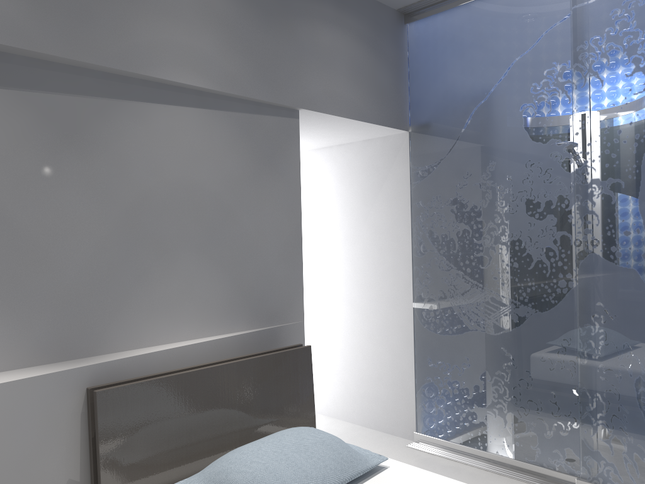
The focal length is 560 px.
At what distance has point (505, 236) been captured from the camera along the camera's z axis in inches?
123

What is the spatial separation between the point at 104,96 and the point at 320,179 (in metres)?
2.16

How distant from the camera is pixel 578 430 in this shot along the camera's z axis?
2.86m

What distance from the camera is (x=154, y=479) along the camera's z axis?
2050mm

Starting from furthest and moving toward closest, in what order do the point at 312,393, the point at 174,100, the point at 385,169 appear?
the point at 385,169, the point at 312,393, the point at 174,100

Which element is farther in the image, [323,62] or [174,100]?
[323,62]

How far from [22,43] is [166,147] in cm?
65

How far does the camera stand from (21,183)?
6.43ft

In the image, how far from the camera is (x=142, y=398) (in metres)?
2.03

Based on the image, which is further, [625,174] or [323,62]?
[323,62]

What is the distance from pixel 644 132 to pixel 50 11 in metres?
2.55

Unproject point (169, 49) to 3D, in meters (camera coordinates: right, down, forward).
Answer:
(-0.63, -0.80, 2.32)

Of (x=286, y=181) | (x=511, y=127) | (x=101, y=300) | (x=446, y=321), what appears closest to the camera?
(x=101, y=300)

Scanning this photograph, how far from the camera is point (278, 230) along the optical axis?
2802mm

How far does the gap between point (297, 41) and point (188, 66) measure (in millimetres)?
713

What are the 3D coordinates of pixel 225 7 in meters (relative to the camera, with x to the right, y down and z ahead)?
(-0.44, -1.06, 2.53)

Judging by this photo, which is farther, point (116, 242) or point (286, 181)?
point (286, 181)

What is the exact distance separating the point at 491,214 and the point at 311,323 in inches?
67.1

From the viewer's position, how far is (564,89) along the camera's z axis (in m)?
2.87

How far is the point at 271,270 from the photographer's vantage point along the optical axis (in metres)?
2.77

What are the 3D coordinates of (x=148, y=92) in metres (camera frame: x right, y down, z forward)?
(-0.72, -0.62, 2.31)

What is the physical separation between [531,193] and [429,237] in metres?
0.69

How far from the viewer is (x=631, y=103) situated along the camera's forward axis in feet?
8.63
